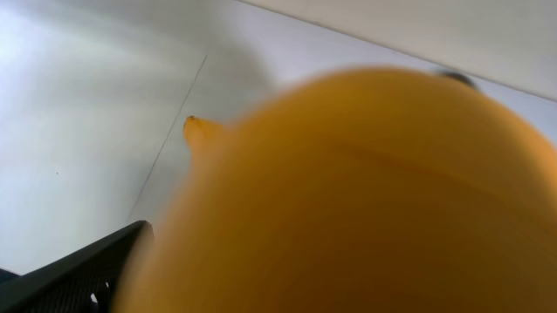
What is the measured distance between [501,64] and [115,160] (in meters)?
0.234

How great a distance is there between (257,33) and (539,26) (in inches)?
6.06

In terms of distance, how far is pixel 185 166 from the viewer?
153 mm

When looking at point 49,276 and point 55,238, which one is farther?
point 55,238

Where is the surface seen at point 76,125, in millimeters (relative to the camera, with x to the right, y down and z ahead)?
(-115, -18, 157)

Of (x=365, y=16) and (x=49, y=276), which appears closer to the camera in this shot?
(x=49, y=276)

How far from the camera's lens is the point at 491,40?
0.163m

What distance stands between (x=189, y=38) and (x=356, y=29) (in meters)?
0.109

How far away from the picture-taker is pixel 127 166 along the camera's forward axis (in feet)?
0.496

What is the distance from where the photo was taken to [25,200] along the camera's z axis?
14.2cm

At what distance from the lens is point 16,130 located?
0.504 feet

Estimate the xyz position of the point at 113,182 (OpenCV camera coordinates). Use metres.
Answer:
(-0.088, 0.014, 0.148)

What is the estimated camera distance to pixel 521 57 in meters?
0.167

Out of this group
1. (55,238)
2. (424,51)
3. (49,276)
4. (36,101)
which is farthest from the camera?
(424,51)

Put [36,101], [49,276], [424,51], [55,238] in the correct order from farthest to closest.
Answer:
[424,51] > [36,101] > [55,238] > [49,276]

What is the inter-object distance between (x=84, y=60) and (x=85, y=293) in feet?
0.512

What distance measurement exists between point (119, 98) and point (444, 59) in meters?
0.204

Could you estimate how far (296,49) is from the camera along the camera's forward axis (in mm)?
182

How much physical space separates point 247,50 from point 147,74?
6.3cm

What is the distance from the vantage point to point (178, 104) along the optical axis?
0.165 m

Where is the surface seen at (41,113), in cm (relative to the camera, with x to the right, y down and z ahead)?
(-13.6, -2.5, 15.8)

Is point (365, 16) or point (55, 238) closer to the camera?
point (55, 238)

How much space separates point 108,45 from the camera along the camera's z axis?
17.4cm
